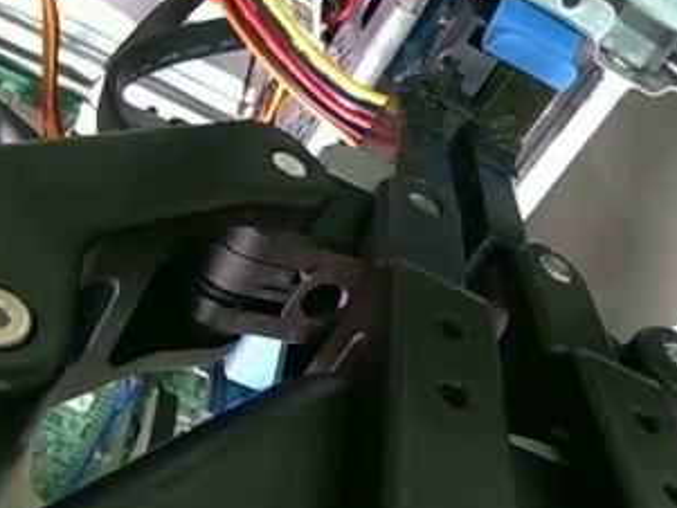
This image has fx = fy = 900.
how far away is pixel (644, 246) from the camera in this shot
A. 12.4 cm B. 6.6 cm C. 23.1 cm
C.

From the camera's point of view, is pixel (244, 477) or pixel (174, 79) farther away?
A. pixel (244, 477) B. pixel (174, 79)
B.

How far does pixel (655, 115) lie from the point of view of this shot?
A. 6.9 cm B. 25.3 cm C. 13.2 cm
B.

If you stretched a string from pixel (655, 115) straight to pixel (558, 23), how long would it be?
A. 11.4 cm B. 6.9 cm
A.

From the camera, how far is pixel (145, 425)?
A. 102.6 cm B. 19.7 cm C. 59.2 cm D. 34.2 cm
D.

Along the camera's depth axis, how much farther is pixel (97, 19) than pixel (558, 23)?
A. 7.8 cm B. 16.0 cm
B.

